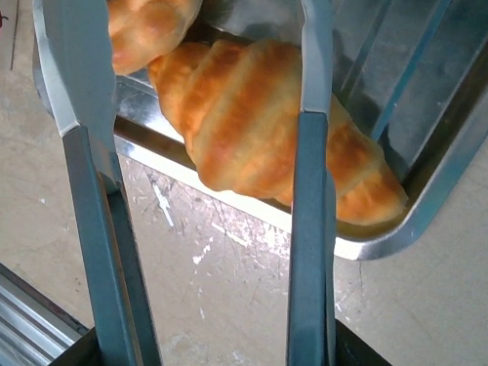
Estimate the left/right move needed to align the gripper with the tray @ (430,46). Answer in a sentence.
The off-center distance of the tray @ (430,46) from the gripper centerline is 9.9 cm right.

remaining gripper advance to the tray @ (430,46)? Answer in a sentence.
The forward offset of the tray @ (430,46) from the gripper's fingertips along the approach axis is 12.4 cm.

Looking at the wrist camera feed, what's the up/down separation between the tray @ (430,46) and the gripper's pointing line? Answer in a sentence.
Aligning the fingers with the tray @ (430,46), as seen in the wrist camera, takes a vertical move of 5.8 cm up.

